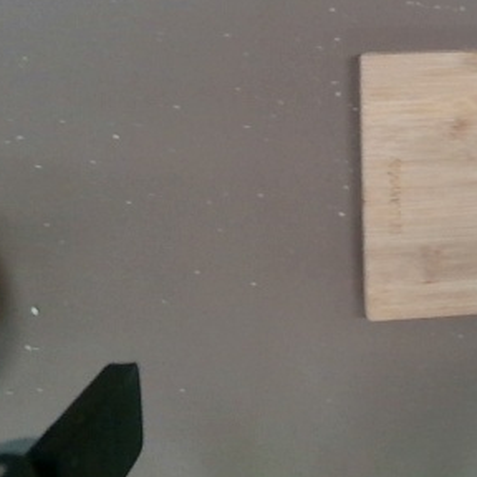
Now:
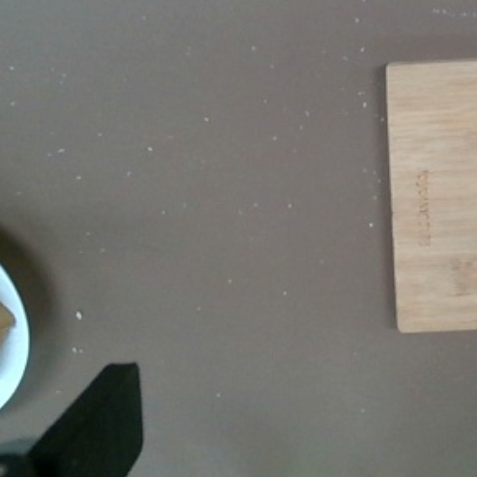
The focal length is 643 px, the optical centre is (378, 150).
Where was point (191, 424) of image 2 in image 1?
[152, 421]
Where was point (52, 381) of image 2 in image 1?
[2, 382]
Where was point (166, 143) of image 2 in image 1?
[133, 130]
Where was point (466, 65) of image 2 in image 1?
[439, 56]
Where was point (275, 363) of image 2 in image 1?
[242, 355]
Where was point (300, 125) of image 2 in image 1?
[273, 113]
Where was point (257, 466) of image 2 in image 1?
[221, 461]
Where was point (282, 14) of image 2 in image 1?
[257, 1]
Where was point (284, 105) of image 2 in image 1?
[256, 93]
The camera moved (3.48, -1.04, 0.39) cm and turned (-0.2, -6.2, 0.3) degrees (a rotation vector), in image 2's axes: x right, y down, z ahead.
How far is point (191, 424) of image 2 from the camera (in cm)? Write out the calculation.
In image 1: (152, 421)
Lens distortion: small
Corrected for the turn = (152, 421) rotated by (0.2, 6.2, -0.3) degrees = (229, 411)
Disparity in x = 229 - 191 = 38 px
Pixels from centre = 229 - 378 = -149 px
Depth = (focal length × move right - pixels from centre × move ahead) / disparity = (643 × 3.48 - (-149) × 0.39) / 38 = (2237.64 - (-58.11)) / 38 = 2295.75 / 38 = 60.4 cm
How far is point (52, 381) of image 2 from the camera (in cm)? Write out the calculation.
In image 1: (2, 382)
Lens distortion: too large to triangulate
Estimated depth ≈ 59.3 cm
